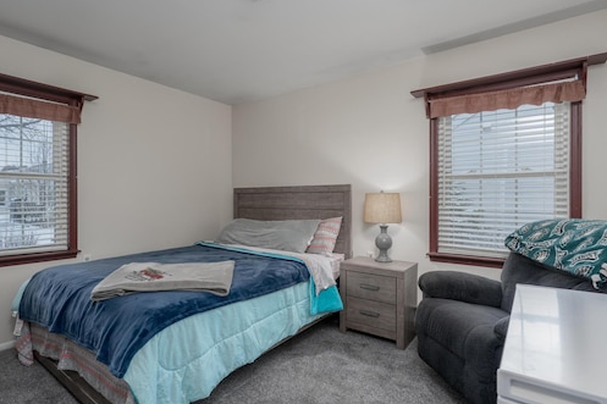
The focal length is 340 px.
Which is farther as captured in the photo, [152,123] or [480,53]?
[152,123]

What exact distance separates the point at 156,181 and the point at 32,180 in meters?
1.14

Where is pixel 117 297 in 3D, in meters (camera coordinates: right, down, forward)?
(-0.99, 0.51, 1.72)

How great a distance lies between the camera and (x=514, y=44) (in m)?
2.78

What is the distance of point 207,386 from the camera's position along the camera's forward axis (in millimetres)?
1732

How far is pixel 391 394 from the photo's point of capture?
208 centimetres

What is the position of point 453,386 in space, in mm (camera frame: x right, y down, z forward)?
(867, 1076, 2009)

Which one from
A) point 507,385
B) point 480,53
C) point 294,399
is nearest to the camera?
point 507,385

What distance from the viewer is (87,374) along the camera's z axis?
175 centimetres

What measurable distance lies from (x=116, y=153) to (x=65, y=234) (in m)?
0.90

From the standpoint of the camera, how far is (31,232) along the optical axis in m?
2.71

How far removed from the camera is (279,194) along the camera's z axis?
4.03 m

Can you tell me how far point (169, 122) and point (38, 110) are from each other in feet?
4.23

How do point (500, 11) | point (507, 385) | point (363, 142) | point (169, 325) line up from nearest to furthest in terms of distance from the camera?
1. point (507, 385)
2. point (169, 325)
3. point (500, 11)
4. point (363, 142)

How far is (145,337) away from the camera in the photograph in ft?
4.87

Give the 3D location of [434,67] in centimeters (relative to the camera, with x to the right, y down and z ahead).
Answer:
(116, -120, 312)

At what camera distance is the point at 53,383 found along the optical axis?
6.77ft

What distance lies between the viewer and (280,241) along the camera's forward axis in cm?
337

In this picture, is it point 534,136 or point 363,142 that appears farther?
point 363,142

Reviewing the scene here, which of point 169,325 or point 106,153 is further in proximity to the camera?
point 106,153

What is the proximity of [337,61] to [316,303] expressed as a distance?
2.22 m

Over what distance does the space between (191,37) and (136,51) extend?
1.95 feet

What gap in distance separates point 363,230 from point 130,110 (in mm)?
2698
